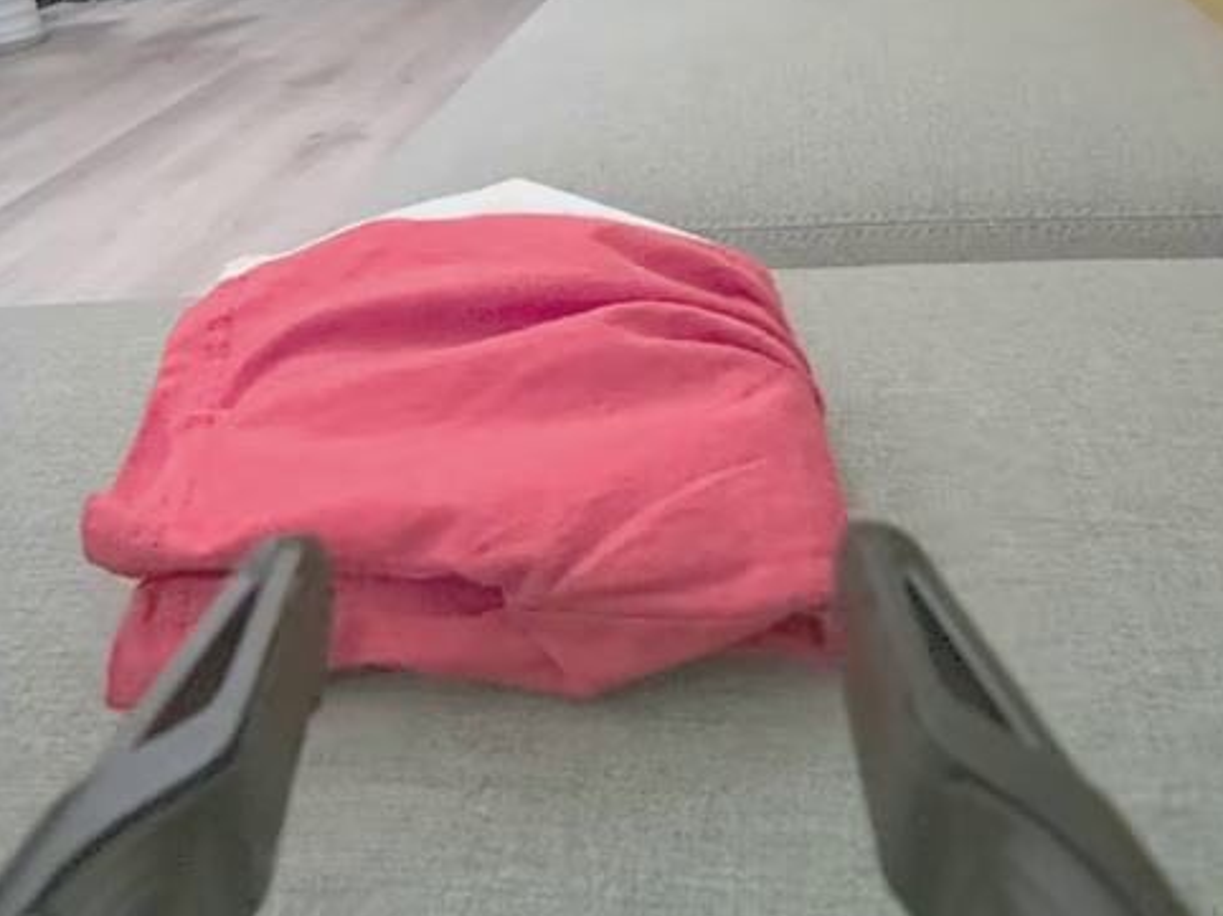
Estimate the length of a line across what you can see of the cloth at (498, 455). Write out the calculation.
Actual size ≈ 15.8 cm
Endpoints: (123, 464), (829, 448)
Size in pixels = sqrt((829 - 123)^2 + (464 - 448)^2) = 706 px
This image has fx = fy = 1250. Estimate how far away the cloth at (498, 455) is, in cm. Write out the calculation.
Depth = focal length * actual size / size in pixels = 1250 * 15.8 / 706 = 28.0 cm
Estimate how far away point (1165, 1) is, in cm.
86.4
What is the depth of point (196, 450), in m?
0.28
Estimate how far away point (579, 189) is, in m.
0.65
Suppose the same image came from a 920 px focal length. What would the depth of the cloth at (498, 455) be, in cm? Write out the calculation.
Depth = focal length * actual size / size in pixels = 920 * 15.8 / 706 = 20.6 cm
